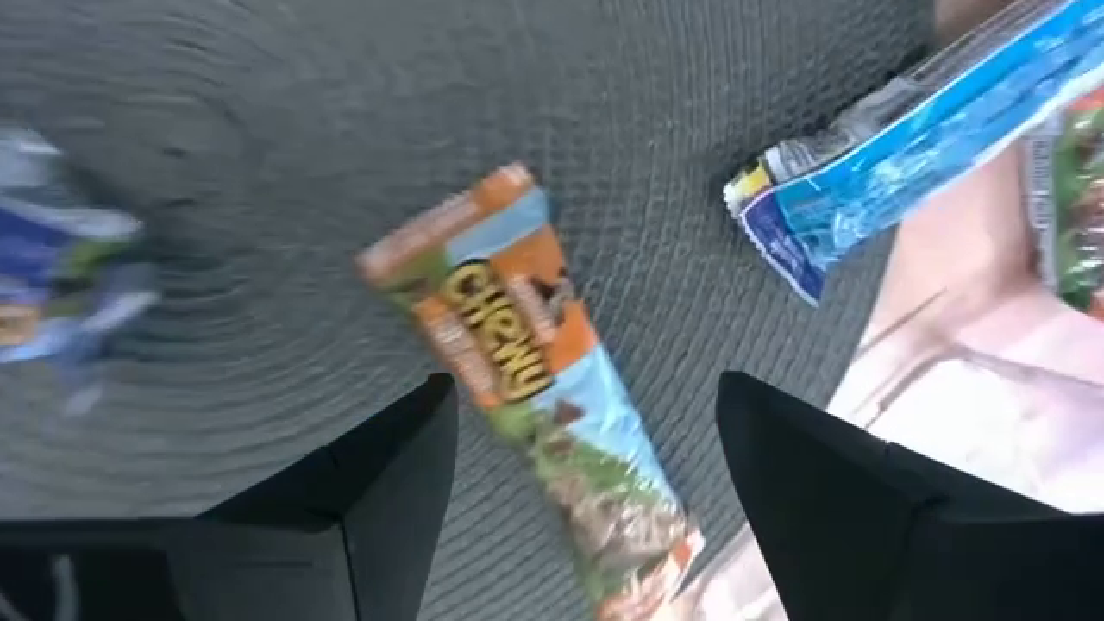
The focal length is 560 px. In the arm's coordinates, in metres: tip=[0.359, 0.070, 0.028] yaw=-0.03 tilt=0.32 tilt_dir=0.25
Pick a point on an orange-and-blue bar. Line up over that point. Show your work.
Orange-and-blue bar: pixel (525, 373)
Where the gripper would land: (565, 366)
Error right in the picture ~ -0.010 m
Error up in the picture ~ -0.001 m
Picture right, in the arm's axes = (cos(yaw), sin(yaw)) = (cos(-0.03), sin(-0.03)) = (1.000, -0.030)
Picture up, in the arm's axes = (-sin(yaw), cos(yaw)) = (0.030, 1.000)
Move = error right * picture right + error up * picture up = -0.010 * (1.000, -0.030) + (-0.001) * (0.030, 1.000) = (-0.010, -0.001) m
New position = tip + move = (0.359, 0.070) + (-0.010, -0.001) = (0.349, 0.069) m
Length of the move = sqrt((-0.010)**2 + (-0.001)**2) = 0.010 m
Lined up before moving (within 0.02 m)? 0.010 < 0.02, so yes
